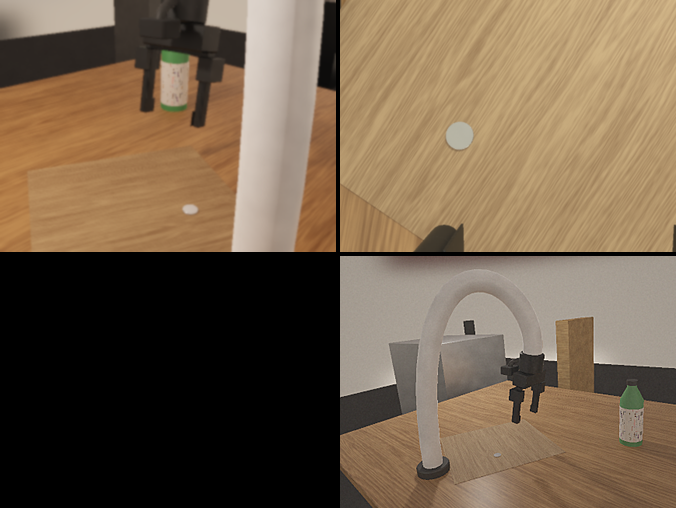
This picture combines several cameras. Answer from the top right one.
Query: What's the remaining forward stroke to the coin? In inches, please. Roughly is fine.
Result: about 4 inches
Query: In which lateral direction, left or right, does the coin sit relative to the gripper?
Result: left
